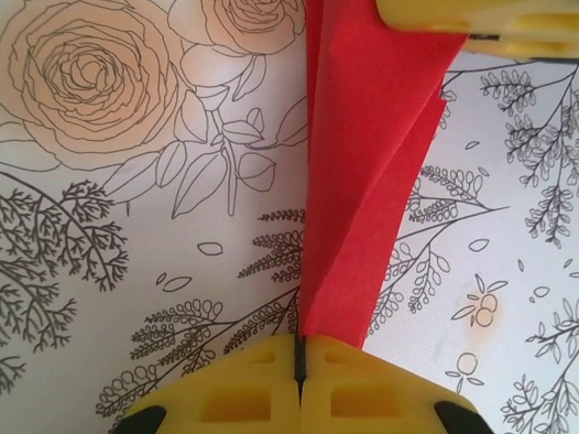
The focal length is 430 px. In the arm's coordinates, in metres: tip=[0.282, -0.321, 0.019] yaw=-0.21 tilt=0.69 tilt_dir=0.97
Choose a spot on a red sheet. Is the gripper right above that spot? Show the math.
Red sheet: at (377, 154)
Where the gripper would land: (295, 353)
Gap right in the image ≈ 0.008 m
Gap up in the image ≈ 0.040 m
Image right, in the arm's axes = (cos(yaw), sin(yaw)) = (cos(-0.21), sin(-0.21)) = (0.978, -0.208)
Image up, in the arm's axes = (-sin(yaw), cos(yaw)) = (0.208, 0.978)
Move = gap right × image right + gap up × image up = 0.008 × (0.978, -0.208) + 0.040 × (0.208, 0.978) = (0.016, 0.037) m
Target = tip + move = (0.282, -0.321) + (0.016, 0.037) = (0.298, -0.284) m
Distance to move = √(0.016² + 0.037²) = 0.040 m
Lined up (within 0.02 m)? 0.040 ≥ 0.02, so no
